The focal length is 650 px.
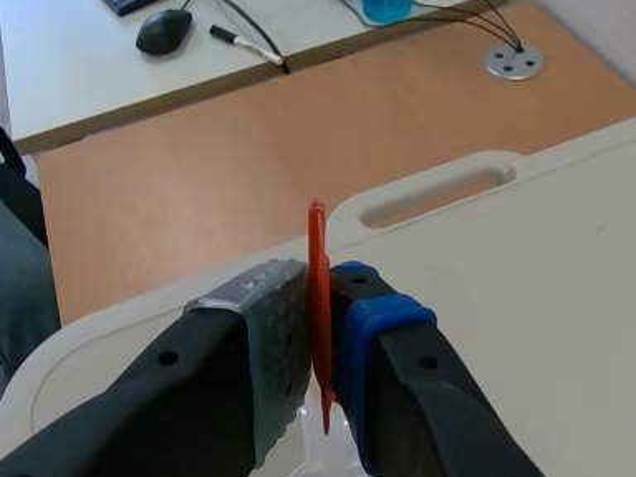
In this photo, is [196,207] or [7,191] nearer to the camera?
[196,207]

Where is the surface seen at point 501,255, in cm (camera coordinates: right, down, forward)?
(10.5, 1.0, 36.4)

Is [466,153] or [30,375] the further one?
[466,153]

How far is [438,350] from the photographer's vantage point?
0.304 feet

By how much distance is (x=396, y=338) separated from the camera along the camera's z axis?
97 millimetres

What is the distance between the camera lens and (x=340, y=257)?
37.8 cm

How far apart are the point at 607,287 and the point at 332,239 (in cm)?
15.9

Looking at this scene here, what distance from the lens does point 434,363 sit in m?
0.09

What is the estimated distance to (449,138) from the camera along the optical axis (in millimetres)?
753

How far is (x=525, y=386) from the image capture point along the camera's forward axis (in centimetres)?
31.3

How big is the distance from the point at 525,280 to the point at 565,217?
53mm

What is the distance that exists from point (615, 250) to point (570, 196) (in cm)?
4.6

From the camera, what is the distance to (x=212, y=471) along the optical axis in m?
0.09

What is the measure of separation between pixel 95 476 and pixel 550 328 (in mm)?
301

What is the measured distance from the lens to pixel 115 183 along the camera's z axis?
0.78 m

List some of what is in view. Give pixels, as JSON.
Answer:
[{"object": "orange handle", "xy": [315, 234]}]

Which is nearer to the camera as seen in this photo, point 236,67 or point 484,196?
point 484,196

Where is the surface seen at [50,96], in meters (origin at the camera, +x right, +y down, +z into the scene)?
(-0.351, -0.186, 0.899)
